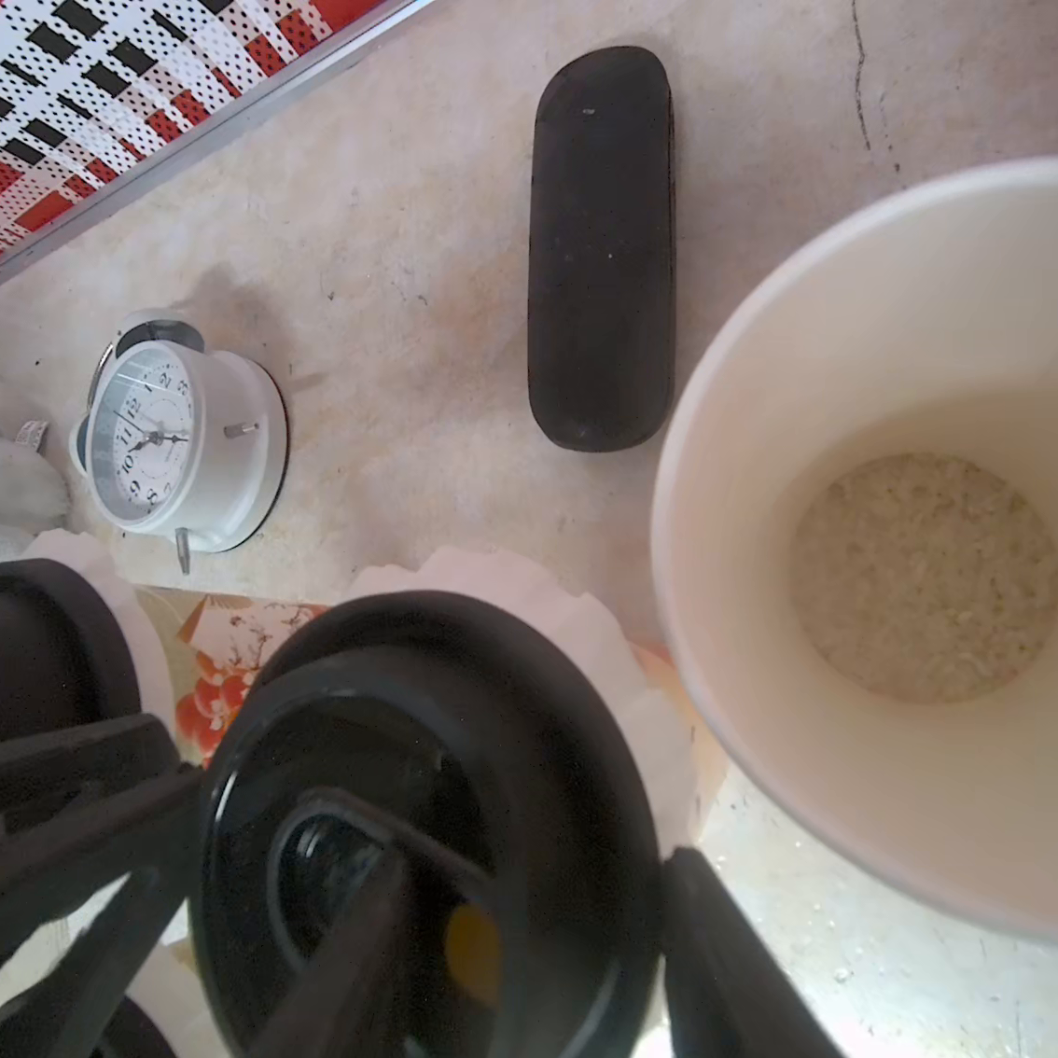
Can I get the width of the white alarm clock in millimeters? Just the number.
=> 126
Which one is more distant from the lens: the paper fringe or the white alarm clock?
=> white alarm clock
